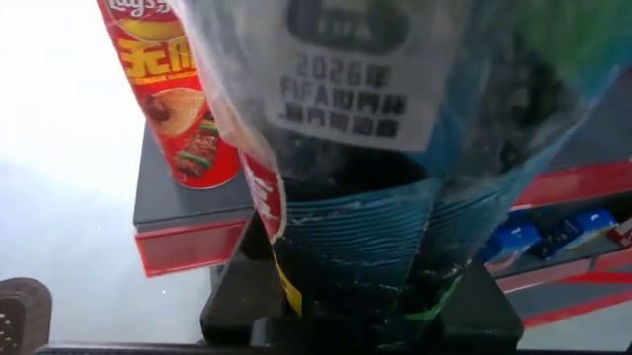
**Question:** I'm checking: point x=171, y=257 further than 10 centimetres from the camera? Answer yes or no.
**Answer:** yes

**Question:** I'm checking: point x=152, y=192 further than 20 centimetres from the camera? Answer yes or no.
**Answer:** yes

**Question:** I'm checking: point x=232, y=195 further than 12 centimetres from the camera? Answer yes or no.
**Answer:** yes

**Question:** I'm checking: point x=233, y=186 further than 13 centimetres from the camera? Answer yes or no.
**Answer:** yes

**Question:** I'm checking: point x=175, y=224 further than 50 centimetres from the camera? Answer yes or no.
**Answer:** no

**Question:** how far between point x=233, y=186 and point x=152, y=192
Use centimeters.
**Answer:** About 6.7 centimetres, straight-line.

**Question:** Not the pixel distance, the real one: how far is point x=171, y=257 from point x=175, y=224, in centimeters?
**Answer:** Estimated: 3.0 centimetres.

